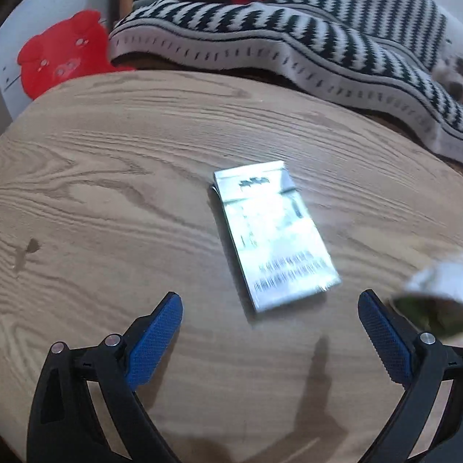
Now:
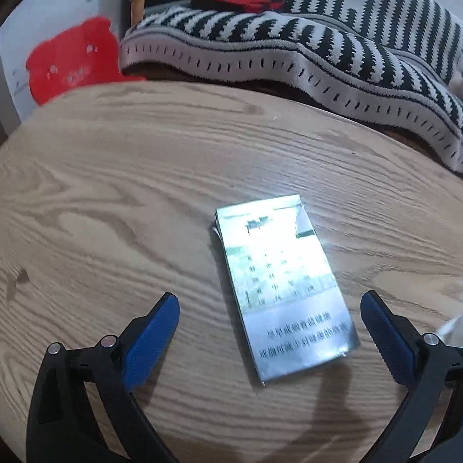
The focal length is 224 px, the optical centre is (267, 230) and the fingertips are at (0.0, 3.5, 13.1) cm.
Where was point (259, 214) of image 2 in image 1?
[250, 175]
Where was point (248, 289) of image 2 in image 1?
[243, 233]
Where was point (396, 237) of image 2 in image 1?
[370, 199]
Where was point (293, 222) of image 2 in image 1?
[278, 183]
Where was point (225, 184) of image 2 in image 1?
[218, 154]
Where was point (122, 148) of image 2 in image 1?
[124, 128]
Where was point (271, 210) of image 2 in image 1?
[260, 172]
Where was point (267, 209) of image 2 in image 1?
[256, 171]
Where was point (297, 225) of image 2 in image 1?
[281, 185]
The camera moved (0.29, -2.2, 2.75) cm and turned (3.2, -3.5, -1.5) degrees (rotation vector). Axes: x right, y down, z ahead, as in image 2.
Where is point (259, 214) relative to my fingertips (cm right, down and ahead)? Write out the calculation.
Match in image 1: (250, 175)
Lens distortion: small
Without the rotation = (250, 175) rotated by (-3.2, 3.5, 1.5) degrees = (265, 188)
Disparity in y = 188 - 214 = -26 px
Pixels from centre = 188 - 230 = -42 px
Depth = (focal length * move down - pixels from centre * move ahead) / disparity = (224 * (-2.2) - (-42) * 2.75) / (-26) = (-492.8 - (-115.5)) / (-26) = -377.3 / (-26) = 14.5 cm
Right of the camera = (x - centre x) * depth / focal length = (259 - 267) * 14.5 / 224 = -0.5 cm
Down from the camera = (y - centre y) * depth / focal length = (214 - 230) * 14.5 / 224 = -1.0 cm
From the fingertips = (right, down, depth) - fingertips = (-0.5, -1.0, 14.5) - (0.0, 3.5, 13.1) = (-0.5, -4.5, 1.4) cm
Is that point where the fingertips would close? no
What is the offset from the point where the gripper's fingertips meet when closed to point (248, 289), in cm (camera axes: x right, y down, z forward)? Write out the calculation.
Match in image 1: (243, 233)
Lens distortion: small
Without the rotation = (243, 233) rotated by (-3.2, 3.5, 1.5) degrees = (256, 245)
Disparity in y = 245 - 289 = -44 px
Pixels from centre = 245 - 230 = 15 px
Depth = (focal length * move down - pixels from centre * move ahead) / disparity = (224 * (-2.2) - 15 * 2.75) / (-44) = (-492.8 - 41.25) / (-44) = -534.05 / (-44) = 12.1 cm
Right of the camera = (x - centre x) * depth / focal length = (248 - 267) * 12.1 / 224 = -1.0 cm
Down from the camera = (y - centre y) * depth / focal length = (289 - 230) * 12.1 / 224 = 3.2 cm
From the fingertips = (right, down, depth) - fingertips = (-1.0, 3.2, 12.1) - (0.0, 3.5, 13.1) = (-1.0, -0.3, -1.0) cm
Is that point where the fingertips would close? yes
